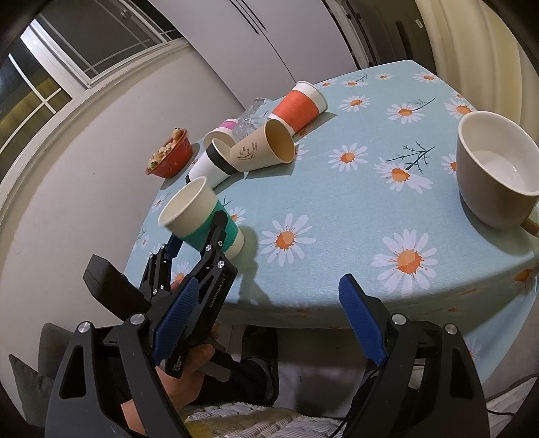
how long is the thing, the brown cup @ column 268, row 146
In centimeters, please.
That's around 9.9 centimeters.
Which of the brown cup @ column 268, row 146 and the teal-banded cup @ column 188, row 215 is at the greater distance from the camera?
That's the brown cup.
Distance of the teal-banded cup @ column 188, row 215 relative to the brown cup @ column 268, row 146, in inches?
The distance is about 5.5 inches.
